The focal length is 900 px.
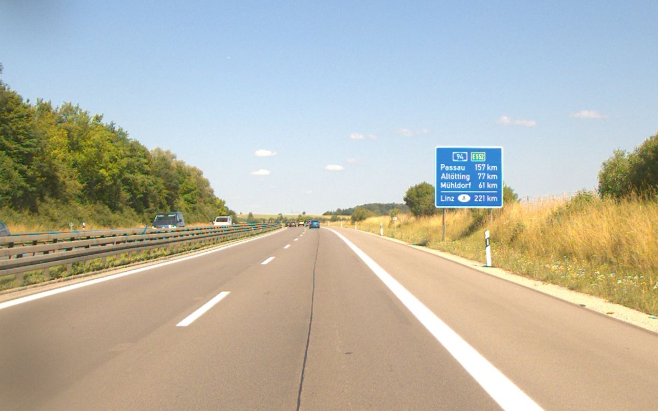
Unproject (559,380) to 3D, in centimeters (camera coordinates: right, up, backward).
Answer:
(216, -156, -838)

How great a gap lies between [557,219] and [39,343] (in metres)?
22.6

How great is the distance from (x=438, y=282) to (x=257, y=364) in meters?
11.3

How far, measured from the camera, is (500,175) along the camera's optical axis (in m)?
56.3

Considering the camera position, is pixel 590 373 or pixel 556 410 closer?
pixel 556 410

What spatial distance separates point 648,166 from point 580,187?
4452 mm

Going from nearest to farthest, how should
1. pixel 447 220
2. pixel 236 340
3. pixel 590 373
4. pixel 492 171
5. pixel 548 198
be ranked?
pixel 590 373 < pixel 236 340 < pixel 548 198 < pixel 492 171 < pixel 447 220

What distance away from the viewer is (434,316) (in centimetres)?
1357

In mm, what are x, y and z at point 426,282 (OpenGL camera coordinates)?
(2193, -1661, -20270)

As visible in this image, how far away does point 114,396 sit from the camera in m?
7.79

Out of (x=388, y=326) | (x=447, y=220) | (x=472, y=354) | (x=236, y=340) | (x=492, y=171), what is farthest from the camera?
(x=447, y=220)

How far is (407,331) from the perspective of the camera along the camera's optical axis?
1193 cm

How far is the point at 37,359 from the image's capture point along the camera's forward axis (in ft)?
32.0

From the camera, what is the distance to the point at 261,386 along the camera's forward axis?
8.11 meters

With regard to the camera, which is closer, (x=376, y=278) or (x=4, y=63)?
(x=376, y=278)

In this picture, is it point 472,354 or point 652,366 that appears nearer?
point 652,366

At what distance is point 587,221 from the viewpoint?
2707cm

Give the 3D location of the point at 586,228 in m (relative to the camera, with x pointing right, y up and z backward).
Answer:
(7.92, -0.67, -27.61)

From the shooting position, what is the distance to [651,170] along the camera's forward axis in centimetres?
2888

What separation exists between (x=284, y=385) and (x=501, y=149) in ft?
130

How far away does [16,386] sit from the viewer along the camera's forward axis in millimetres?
8226

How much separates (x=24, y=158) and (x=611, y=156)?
2242 inches

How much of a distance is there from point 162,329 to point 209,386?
14.4 ft
